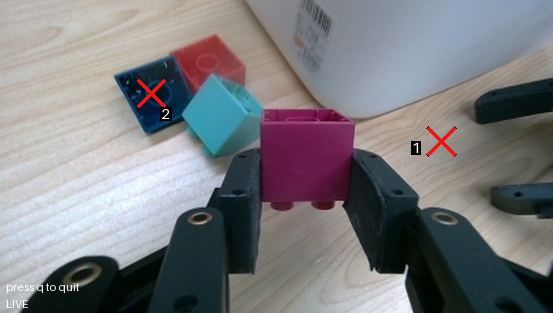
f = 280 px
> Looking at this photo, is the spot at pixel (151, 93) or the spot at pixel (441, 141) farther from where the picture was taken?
Ranking the spot at pixel (151, 93) and the spot at pixel (441, 141) by depth, the farther comes out as the spot at pixel (441, 141).
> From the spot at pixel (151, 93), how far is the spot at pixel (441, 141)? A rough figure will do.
The segment joining the spot at pixel (151, 93) and the spot at pixel (441, 141) has a length of 0.18 m.
